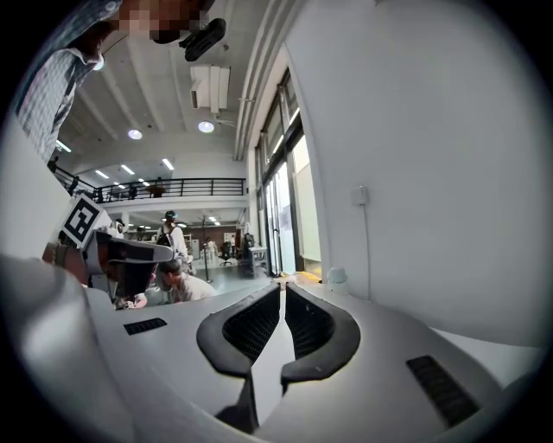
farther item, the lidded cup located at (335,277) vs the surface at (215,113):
The surface at (215,113).
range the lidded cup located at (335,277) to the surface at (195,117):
557 centimetres.
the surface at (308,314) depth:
7 centimetres.
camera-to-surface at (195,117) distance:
325 centimetres.
